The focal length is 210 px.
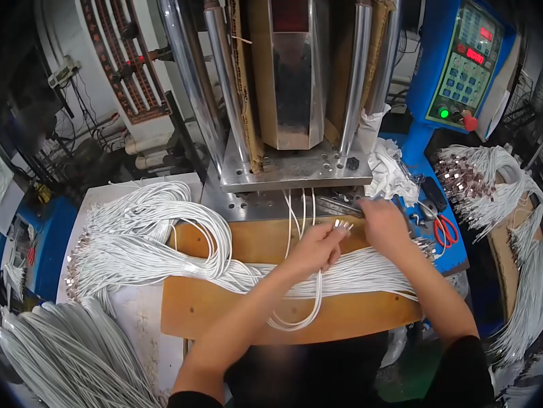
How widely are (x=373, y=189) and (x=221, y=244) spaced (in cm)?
36.2

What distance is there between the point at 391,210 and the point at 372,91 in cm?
23.0

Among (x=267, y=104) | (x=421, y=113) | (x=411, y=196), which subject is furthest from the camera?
(x=411, y=196)

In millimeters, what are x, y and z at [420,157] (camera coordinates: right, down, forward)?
(384, -121, 428)

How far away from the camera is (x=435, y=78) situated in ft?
0.797

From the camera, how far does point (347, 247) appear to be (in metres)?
0.391

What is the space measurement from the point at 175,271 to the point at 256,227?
0.195m

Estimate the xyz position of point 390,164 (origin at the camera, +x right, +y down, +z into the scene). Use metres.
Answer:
(0.298, -0.100, 0.458)

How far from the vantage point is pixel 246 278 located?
356 millimetres

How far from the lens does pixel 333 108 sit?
384 mm

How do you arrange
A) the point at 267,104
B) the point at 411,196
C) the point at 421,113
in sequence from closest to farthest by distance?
the point at 267,104
the point at 421,113
the point at 411,196

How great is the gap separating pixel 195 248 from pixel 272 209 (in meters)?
0.195

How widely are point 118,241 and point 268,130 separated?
0.453m

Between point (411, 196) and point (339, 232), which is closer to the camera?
point (339, 232)

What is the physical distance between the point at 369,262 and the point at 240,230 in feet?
0.924

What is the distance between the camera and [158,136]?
1.006 m

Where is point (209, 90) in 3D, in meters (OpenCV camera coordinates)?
(-0.116, -0.209, 0.335)

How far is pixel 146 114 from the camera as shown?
33.4cm

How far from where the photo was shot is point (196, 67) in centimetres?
28.2

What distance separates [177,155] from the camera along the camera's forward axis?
1.914ft

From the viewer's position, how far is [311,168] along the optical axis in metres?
0.368

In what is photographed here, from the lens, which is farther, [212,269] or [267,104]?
[212,269]
